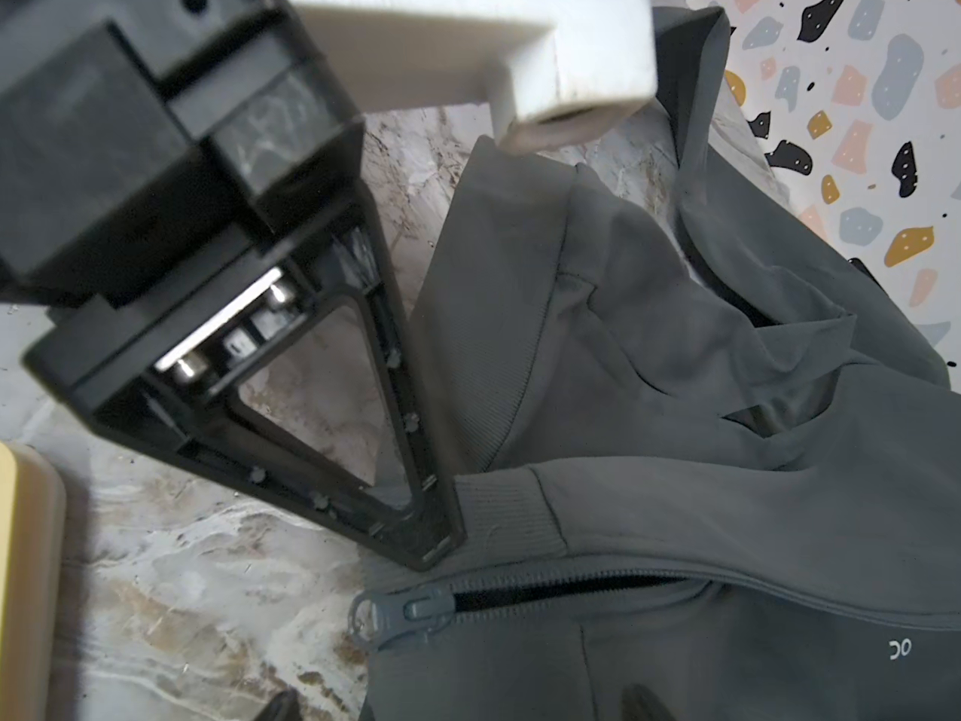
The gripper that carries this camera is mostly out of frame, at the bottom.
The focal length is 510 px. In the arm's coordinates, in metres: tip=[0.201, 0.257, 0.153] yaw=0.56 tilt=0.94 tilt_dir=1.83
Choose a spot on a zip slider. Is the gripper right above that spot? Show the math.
Zip slider: pixel (416, 609)
Going straight down, the gripper lands at: (408, 704)
Gap right in the image ≈ -0.001 m
Gap up in the image ≈ 0.019 m
Image right, in the arm's axes = (cos(yaw), sin(yaw)) = (cos(0.56), sin(0.56)) = (0.847, 0.531)
Image up, in the arm's axes = (-sin(yaw), cos(yaw)) = (-0.531, 0.847)
Move = gap right × image right + gap up × image up = -0.001 × (0.847, 0.531) + 0.019 × (-0.531, 0.847) = (-0.011, 0.016) m
New position = tip + move = (0.201, 0.257) + (-0.011, 0.016) = (0.190, 0.273) m
Distance to move = √((-0.011)² + 0.016²) = 0.019 m
Lined up (within 0.02 m)? 0.019 < 0.02, so yes
